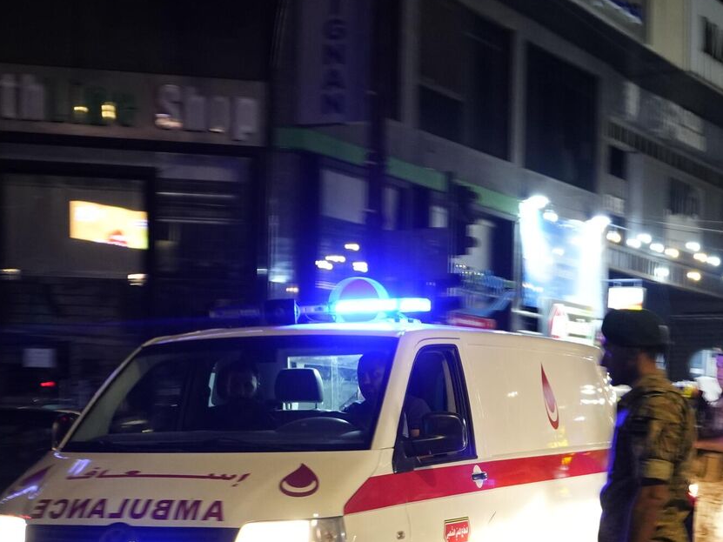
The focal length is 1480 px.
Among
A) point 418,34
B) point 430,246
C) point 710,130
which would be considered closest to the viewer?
point 430,246

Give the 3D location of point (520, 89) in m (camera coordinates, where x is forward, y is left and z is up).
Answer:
(22.92, -2.42, 2.78)

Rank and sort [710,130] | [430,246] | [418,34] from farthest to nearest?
[710,130]
[418,34]
[430,246]

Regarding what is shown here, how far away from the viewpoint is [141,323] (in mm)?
16732

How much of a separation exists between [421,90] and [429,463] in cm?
1364

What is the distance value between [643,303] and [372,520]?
22.1m

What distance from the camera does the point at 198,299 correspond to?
16938 millimetres

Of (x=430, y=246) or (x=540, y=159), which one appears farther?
(x=540, y=159)

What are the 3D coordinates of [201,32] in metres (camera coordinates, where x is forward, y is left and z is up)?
(17.07, 1.85, 2.76)

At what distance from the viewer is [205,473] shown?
6.64 metres

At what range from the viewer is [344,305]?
10292mm

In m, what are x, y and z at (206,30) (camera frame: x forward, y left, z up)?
(17.10, 1.80, 2.80)

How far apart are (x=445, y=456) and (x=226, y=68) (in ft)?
34.4

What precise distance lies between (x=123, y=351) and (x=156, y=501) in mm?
10343

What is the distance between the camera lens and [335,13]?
16682 mm

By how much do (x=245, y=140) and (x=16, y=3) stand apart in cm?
301

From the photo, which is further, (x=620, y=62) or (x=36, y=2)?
(x=620, y=62)

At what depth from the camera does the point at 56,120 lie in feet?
53.4

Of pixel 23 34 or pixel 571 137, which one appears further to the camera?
pixel 571 137

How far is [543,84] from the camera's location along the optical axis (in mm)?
23922

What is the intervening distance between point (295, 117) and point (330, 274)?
2019mm

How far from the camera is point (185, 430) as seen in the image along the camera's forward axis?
758 centimetres

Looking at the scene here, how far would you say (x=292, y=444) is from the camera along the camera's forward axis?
271 inches
